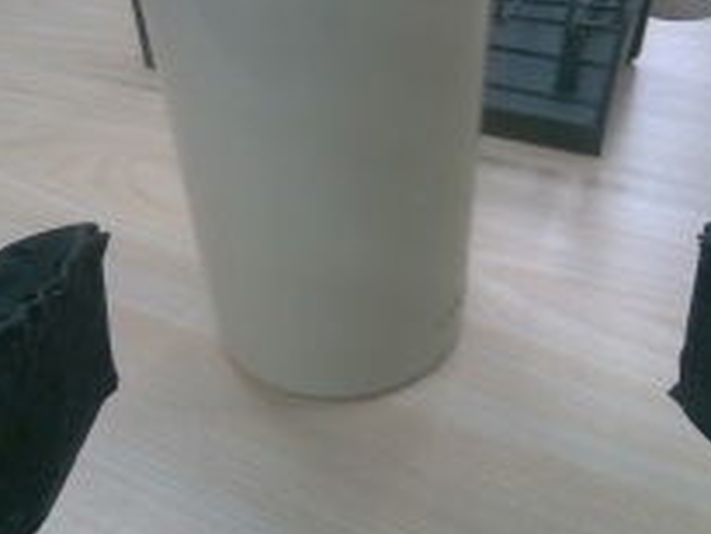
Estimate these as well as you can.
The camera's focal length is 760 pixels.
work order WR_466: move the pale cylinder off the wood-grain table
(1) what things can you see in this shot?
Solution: a pale cylinder, a dark slatted object, a wood-grain surface, black gripper fingers
(2) The spot at pixel x=105, y=126 — depth, in centimeters? Roughly is fine.
Solution: 33cm.
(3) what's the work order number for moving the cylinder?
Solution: the work order number is WR_466.
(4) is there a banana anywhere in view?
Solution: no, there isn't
(5) The tumbler at x=331, y=91 and the spot at pixel x=313, y=247: which one is nearer to the camera?
Solution: The tumbler at x=331, y=91.
(6) Report the depth value at the spot at pixel x=199, y=199. Answer in centimeters. Roughly is fine.
Solution: 18cm.
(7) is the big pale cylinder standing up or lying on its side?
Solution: it's standing upright.
(8) Estimate how far from the lens the spot at pixel x=8, y=504 is. Answer in centimeters. Roughly is fine.
Solution: 7cm.
